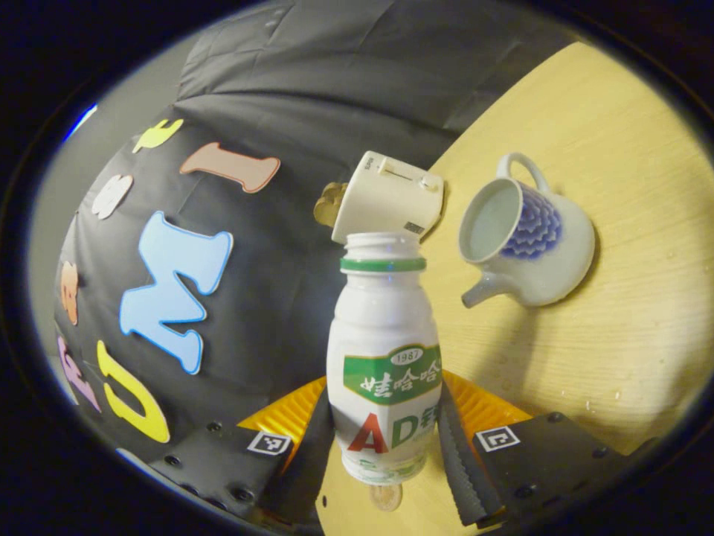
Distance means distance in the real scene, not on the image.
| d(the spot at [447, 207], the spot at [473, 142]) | 159 mm |
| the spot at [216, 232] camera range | 495 mm |
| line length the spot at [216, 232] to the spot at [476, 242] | 555 mm |
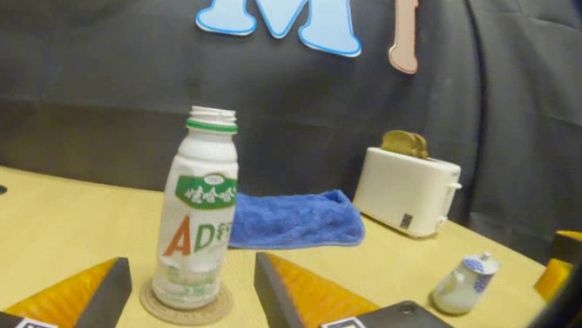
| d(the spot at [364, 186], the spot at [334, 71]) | 297 mm |
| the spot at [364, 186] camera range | 636 mm |
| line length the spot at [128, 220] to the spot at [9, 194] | 241 mm |
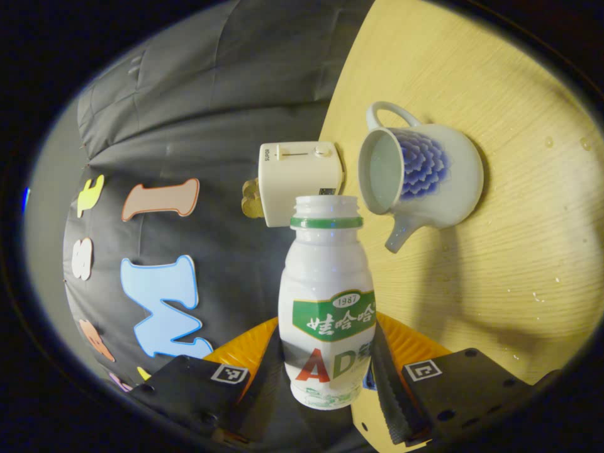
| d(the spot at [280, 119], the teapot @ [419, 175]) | 668 mm |
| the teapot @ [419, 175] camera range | 90 mm |
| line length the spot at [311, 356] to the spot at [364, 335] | 33 mm |
